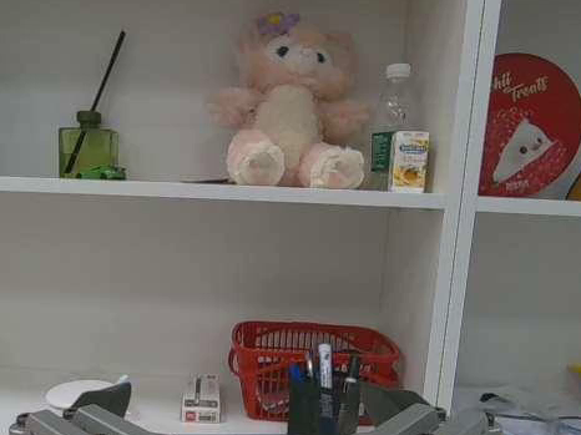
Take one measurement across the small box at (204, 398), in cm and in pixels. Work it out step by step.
Actual span ~ 5.7 cm
Opposite edges: (182, 398), (220, 398)
Apparent span = 220 - 182 = 38 px
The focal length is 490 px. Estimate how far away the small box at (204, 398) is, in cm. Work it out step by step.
Depth = focal length * actual span / apparent span = 490 * 5.7 / 38 = 73.5 cm
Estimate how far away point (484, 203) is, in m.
0.600
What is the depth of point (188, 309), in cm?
88.2
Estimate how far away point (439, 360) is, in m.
0.634
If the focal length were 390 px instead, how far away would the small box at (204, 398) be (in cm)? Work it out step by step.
Depth = focal length * actual span / apparent span = 390 * 5.7 / 38 = 58.5 cm
